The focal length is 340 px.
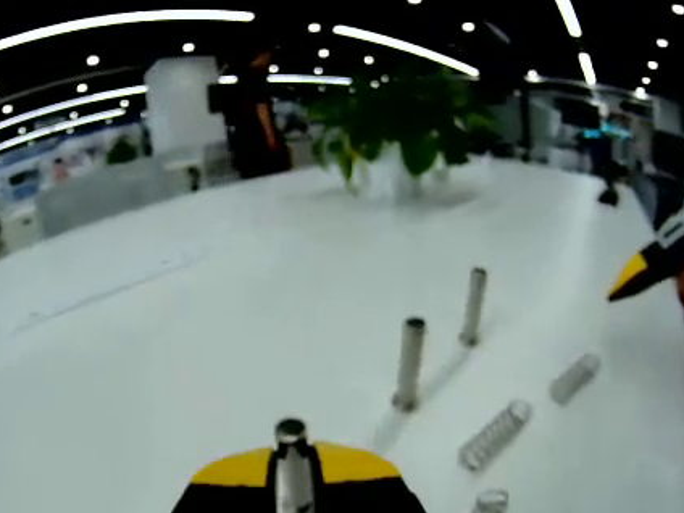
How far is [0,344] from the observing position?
22.9cm

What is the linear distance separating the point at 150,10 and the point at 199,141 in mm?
2022

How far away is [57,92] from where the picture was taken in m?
3.434

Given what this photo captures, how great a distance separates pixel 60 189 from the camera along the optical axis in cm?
72.2

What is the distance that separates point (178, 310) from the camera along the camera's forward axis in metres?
0.305

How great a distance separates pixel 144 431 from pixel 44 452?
7.7cm

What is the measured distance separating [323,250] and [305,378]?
23.9 cm

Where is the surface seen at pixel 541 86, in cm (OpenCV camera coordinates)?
(318.5, -265.3, 418.4)

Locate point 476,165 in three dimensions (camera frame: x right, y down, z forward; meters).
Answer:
(0.569, -0.382, 1.320)

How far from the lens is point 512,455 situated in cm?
14.5

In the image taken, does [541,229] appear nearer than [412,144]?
Yes

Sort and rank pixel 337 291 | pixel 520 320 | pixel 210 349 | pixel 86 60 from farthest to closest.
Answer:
pixel 86 60
pixel 337 291
pixel 520 320
pixel 210 349

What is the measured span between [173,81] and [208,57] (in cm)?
63.6

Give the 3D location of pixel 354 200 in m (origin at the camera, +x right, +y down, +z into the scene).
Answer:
(0.027, -0.117, 0.714)

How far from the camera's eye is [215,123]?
14.314ft

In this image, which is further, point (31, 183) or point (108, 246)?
point (31, 183)

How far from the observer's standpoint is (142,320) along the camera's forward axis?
0.287 meters

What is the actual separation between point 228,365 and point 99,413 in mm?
102

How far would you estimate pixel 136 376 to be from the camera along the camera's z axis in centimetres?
20.9

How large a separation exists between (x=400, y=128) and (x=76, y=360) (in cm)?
59.2

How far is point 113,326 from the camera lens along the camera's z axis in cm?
27.3

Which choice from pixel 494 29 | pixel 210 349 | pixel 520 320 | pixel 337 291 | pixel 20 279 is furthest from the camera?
pixel 494 29

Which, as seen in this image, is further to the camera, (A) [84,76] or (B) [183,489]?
(A) [84,76]
